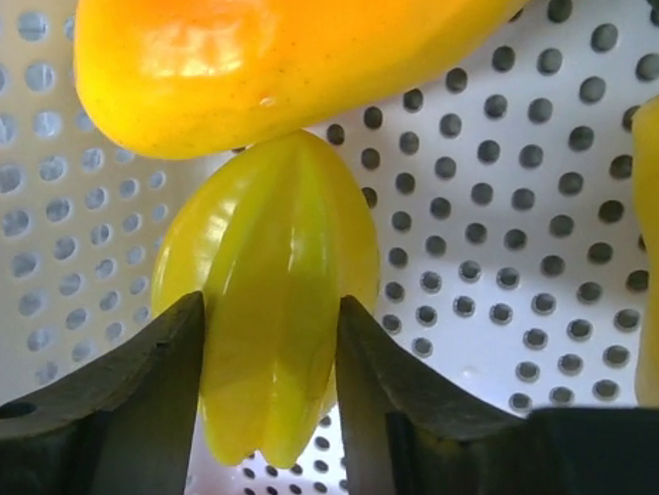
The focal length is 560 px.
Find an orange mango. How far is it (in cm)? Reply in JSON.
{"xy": [240, 20], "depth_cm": 10.2}
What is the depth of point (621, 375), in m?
0.16
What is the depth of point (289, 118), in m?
0.11
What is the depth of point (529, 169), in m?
0.15
